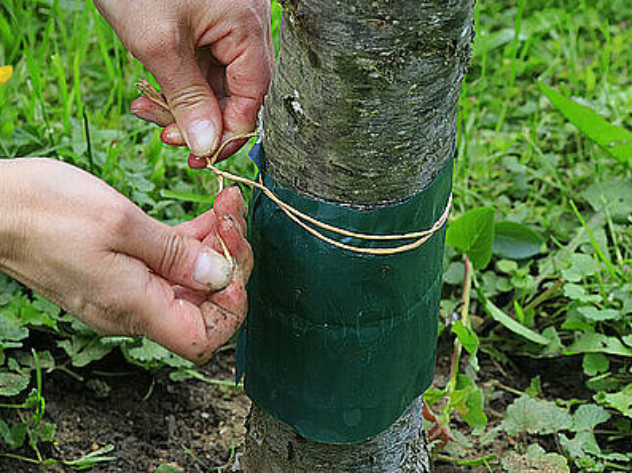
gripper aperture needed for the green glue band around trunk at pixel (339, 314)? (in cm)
About 9.7 cm
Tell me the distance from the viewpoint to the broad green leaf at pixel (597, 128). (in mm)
About 1107 mm
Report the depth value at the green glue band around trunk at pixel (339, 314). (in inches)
About 32.6 in
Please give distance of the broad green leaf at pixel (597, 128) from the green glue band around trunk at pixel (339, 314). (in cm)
About 34.6 cm
